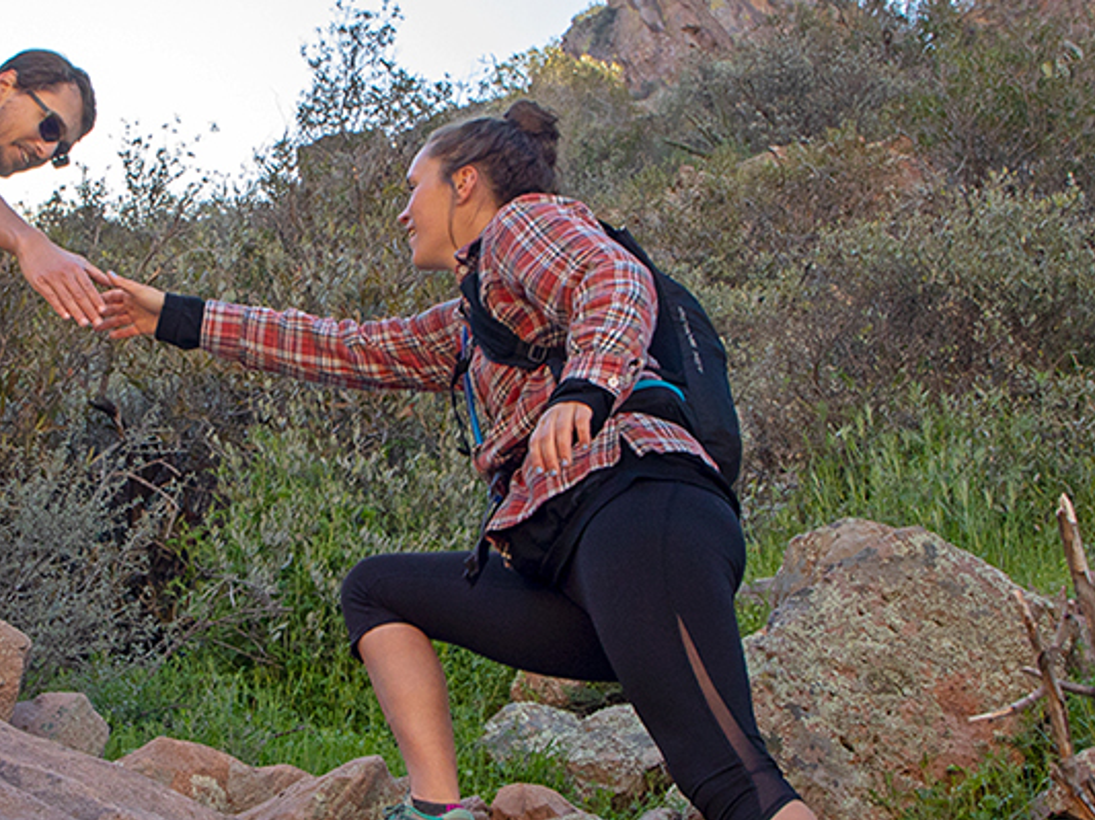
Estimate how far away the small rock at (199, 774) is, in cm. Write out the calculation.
Endpoints: (140, 746), (259, 801)
Actual size ≈ 26.8 cm
Apparent size = √((259 - 140)² + (801 - 746)²) = 131 px
Focal length ≈ 2140 px
Depth = focal length × actual size / apparent size = 2140 × 26.8 / 131 = 437.8 cm
